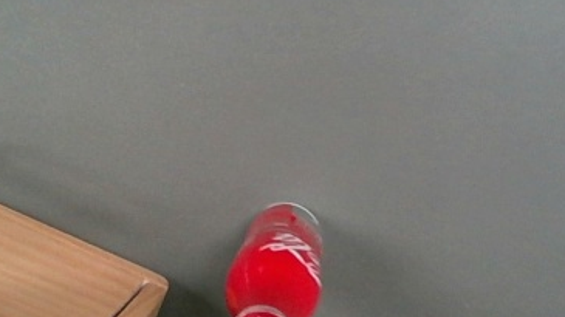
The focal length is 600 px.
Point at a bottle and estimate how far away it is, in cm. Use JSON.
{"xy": [274, 276], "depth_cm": 30.9}
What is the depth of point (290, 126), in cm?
41.5
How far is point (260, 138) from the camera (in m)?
0.417
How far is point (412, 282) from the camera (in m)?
0.437
